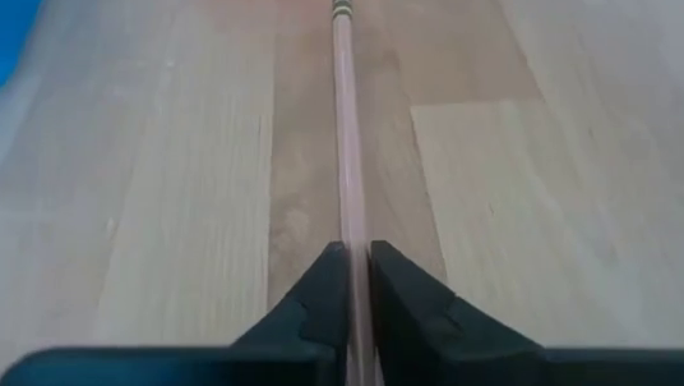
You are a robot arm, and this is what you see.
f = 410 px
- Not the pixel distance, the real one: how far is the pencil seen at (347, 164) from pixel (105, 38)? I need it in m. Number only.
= 0.100
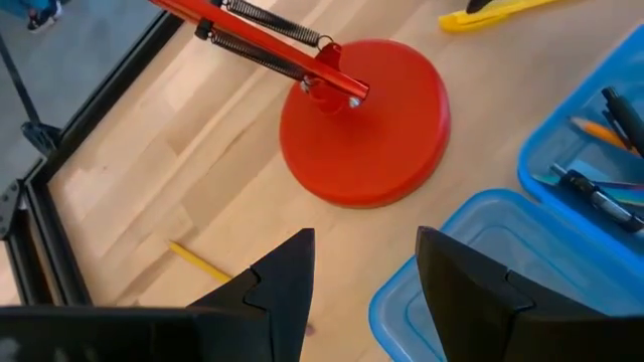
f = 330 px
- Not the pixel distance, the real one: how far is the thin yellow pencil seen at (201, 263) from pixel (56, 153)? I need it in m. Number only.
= 0.283
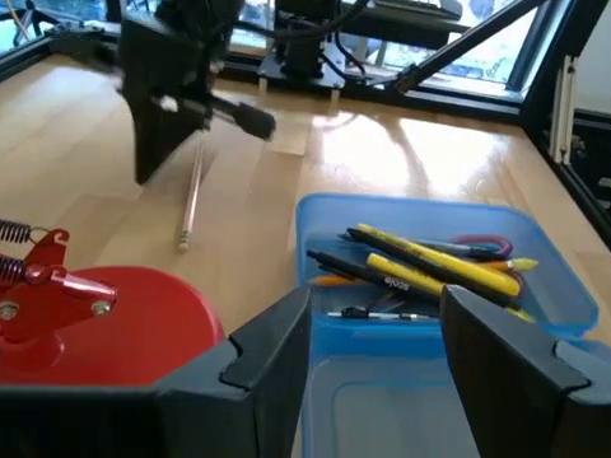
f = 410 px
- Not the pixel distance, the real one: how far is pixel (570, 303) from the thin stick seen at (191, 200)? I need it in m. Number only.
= 0.334
